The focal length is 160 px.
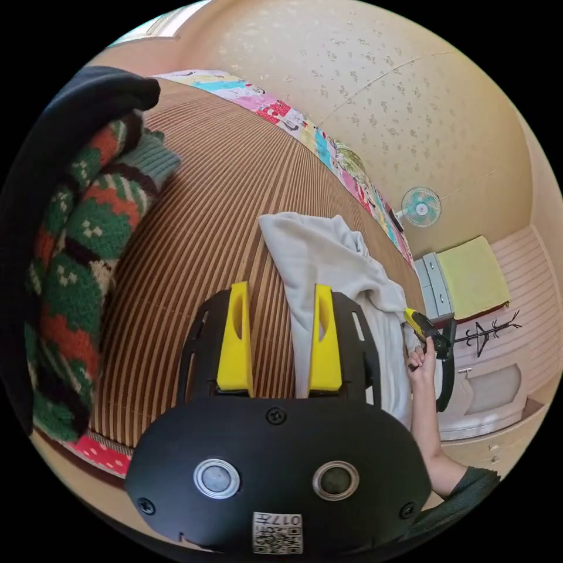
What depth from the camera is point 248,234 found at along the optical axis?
0.226 meters

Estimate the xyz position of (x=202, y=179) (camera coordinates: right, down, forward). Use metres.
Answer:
(-0.128, -0.168, 0.205)

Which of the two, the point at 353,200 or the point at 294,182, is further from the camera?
the point at 353,200

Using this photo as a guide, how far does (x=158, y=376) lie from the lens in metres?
0.110

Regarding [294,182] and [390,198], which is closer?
[294,182]

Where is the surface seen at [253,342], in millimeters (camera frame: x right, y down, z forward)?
(-35, 61, 179)

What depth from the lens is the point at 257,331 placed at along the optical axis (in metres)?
0.187

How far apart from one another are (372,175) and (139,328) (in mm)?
1706

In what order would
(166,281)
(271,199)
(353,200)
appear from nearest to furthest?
(166,281) → (271,199) → (353,200)

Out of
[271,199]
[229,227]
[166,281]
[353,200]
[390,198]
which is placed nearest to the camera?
[166,281]

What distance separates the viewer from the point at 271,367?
0.597 feet

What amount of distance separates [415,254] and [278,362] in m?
2.510

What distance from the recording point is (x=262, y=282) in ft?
0.702

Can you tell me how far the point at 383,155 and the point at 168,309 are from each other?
165.9cm

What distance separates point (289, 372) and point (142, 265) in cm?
20.9

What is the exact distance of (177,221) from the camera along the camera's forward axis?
0.168m

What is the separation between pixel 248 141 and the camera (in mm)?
311

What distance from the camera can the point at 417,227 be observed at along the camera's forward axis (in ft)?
4.815

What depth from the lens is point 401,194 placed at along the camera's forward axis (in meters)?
1.204

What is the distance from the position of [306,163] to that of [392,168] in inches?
47.15

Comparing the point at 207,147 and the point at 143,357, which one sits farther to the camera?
the point at 207,147

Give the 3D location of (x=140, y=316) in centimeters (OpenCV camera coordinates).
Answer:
(-13.4, 2.6, 11.8)

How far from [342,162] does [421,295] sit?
42.90 inches
